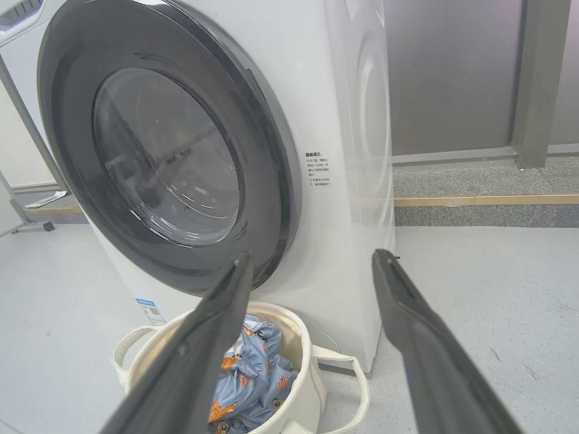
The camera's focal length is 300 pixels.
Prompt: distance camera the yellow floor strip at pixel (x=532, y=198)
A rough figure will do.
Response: Seen from the camera, the yellow floor strip at pixel (x=532, y=198) lies at a depth of 88 cm.

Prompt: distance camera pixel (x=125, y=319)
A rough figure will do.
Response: Seen from the camera, pixel (x=125, y=319) lies at a depth of 99 cm.

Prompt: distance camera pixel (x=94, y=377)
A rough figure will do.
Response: Seen from the camera, pixel (x=94, y=377) lies at a depth of 79 cm.

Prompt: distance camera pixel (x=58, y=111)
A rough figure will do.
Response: Seen from the camera, pixel (x=58, y=111) lies at a depth of 53 cm.

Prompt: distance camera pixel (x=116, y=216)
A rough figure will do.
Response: Seen from the camera, pixel (x=116, y=216) lies at a depth of 62 cm.

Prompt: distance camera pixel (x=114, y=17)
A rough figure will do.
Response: Seen from the camera, pixel (x=114, y=17) lies at a depth of 38 cm.

